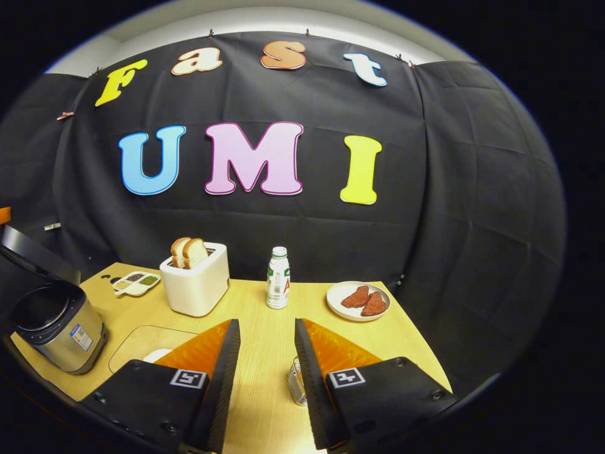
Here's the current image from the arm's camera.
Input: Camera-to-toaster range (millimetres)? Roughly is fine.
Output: roughly 415 mm
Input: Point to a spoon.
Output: not in view
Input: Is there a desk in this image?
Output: yes
